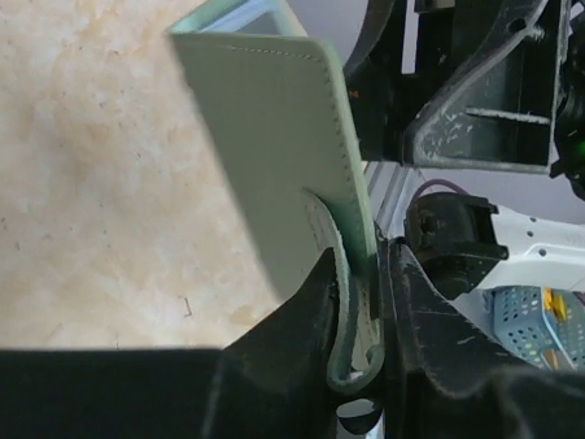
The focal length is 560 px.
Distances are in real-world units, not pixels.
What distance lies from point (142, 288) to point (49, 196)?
78 millimetres

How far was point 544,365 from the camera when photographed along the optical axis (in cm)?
80.2

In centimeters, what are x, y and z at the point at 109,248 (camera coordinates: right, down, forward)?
(-11.1, 1.7, 36.4)

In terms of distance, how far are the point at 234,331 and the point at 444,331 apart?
341 millimetres

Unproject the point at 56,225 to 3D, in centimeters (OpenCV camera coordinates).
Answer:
(-13.3, 0.3, 34.1)

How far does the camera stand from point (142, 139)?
415 mm

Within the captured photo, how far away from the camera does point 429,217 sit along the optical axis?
479 millimetres

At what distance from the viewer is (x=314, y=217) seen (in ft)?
0.477

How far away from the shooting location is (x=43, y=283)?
324 mm

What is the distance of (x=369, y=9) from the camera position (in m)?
0.302

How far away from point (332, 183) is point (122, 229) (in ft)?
0.882

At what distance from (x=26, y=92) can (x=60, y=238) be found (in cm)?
9.2

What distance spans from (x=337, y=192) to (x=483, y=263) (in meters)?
0.356

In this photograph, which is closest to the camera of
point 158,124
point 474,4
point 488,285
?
point 474,4

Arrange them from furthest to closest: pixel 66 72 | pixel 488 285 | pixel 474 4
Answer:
1. pixel 488 285
2. pixel 66 72
3. pixel 474 4

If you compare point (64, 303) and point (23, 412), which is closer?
point (23, 412)

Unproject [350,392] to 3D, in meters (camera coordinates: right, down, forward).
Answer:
(0.010, 0.030, 0.098)

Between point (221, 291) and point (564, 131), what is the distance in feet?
0.866

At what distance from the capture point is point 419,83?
293mm

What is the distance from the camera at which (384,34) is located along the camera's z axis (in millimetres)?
283

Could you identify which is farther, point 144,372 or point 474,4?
point 474,4

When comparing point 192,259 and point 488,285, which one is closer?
point 192,259

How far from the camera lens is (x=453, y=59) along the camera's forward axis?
0.271 m
